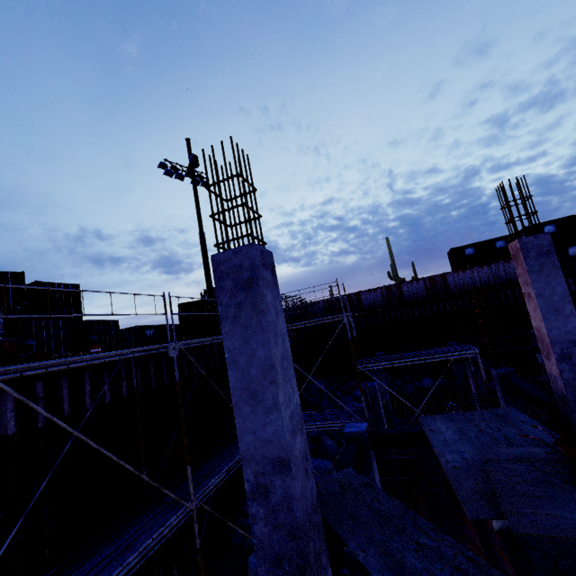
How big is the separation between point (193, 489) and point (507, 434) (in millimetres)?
7852

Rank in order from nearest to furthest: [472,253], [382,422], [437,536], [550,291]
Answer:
[437,536] < [550,291] < [382,422] < [472,253]

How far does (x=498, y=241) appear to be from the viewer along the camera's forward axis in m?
29.9

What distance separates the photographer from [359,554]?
3.78 meters

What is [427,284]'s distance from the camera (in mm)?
27375

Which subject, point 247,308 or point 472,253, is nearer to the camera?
point 247,308

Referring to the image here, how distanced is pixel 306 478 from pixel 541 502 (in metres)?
3.46

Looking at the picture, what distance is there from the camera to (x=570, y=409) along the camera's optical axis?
620 centimetres

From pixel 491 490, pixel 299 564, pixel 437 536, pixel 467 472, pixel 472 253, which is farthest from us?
pixel 472 253

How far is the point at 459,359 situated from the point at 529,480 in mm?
12645

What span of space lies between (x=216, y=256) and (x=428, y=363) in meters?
16.2

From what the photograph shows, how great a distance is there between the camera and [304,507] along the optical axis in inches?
123

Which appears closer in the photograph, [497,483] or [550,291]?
[497,483]

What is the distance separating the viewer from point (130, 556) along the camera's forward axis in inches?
221

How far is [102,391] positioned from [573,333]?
1103cm

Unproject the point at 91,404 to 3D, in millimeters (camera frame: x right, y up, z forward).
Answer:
(-4782, -2834, 7004)

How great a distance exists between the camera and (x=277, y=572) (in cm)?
303

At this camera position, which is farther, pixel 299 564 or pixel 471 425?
pixel 471 425

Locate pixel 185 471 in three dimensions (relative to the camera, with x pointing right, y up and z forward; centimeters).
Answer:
(-328, -588, 925)

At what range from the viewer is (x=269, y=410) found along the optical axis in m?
3.19

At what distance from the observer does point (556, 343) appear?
6.32 metres

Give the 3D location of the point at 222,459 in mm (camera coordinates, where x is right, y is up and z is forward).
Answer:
(-2147, -5642, 9477)

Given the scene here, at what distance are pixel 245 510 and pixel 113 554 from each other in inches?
253
